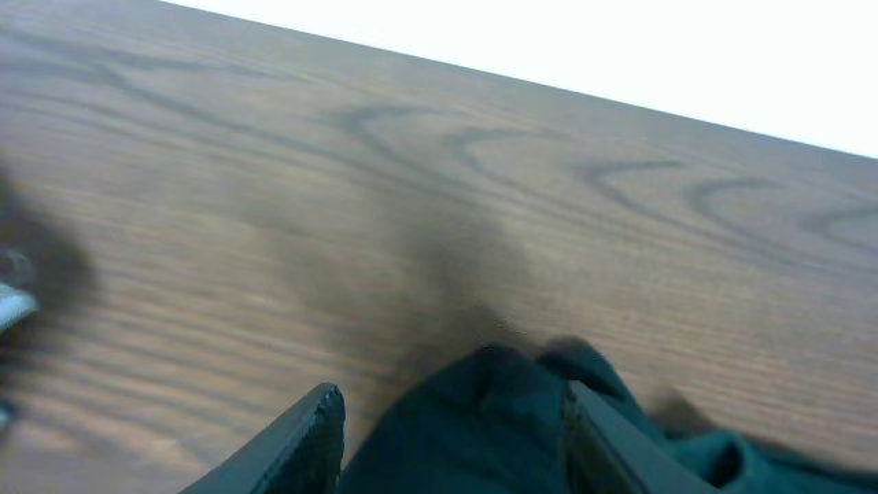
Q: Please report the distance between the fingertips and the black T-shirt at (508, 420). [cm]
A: approximately 16.5 centimetres
